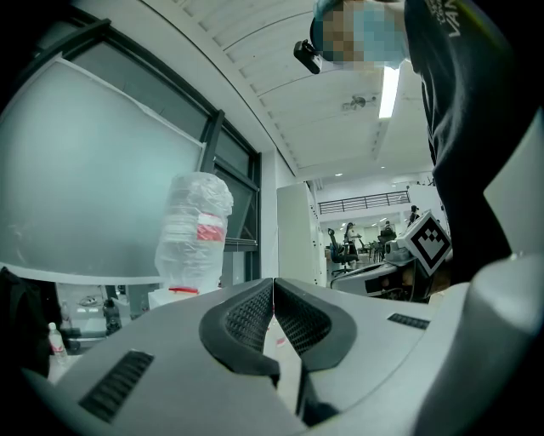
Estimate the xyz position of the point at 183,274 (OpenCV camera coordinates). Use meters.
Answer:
(-0.310, 0.203, 0.378)

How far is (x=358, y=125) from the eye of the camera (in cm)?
190.5

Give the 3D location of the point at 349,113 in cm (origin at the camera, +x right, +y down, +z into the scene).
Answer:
(137.8, -182.0, 169.1)

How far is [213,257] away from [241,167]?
6.085 ft

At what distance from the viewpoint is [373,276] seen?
0.138 metres

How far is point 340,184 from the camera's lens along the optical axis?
5.209 m

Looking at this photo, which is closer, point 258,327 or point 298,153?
point 258,327

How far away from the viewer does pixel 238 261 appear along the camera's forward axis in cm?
192.7

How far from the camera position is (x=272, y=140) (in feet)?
7.054

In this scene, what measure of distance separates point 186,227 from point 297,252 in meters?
1.468

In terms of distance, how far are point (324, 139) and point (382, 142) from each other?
128.7 cm

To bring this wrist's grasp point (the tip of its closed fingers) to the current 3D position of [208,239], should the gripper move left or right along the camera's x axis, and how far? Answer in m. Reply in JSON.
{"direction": "left", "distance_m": 0.246}

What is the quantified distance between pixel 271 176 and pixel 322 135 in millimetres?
1452

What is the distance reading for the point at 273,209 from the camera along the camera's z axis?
193.9cm

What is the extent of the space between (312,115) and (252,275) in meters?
2.830

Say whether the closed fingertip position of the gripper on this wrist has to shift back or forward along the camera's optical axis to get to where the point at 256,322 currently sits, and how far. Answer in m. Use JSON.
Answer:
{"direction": "back", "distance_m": 0.034}

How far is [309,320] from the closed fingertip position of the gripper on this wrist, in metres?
0.051

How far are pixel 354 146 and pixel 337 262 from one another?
117.92 inches

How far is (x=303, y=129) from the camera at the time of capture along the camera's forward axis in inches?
84.24

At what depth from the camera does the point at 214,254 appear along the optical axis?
1.587ft

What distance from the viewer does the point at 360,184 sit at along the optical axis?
4.829 meters

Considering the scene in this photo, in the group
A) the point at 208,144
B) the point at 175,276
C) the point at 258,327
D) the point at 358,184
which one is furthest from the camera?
the point at 358,184

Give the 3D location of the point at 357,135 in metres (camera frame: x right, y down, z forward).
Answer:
(1.822, -1.723, 2.159)

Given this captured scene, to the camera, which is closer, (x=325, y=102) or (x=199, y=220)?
(x=199, y=220)

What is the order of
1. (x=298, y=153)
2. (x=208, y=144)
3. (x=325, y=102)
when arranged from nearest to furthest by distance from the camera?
1. (x=208, y=144)
2. (x=325, y=102)
3. (x=298, y=153)

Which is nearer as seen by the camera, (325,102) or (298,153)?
(325,102)

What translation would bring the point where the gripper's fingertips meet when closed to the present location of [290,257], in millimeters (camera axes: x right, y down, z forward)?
(245, 493, 1565)
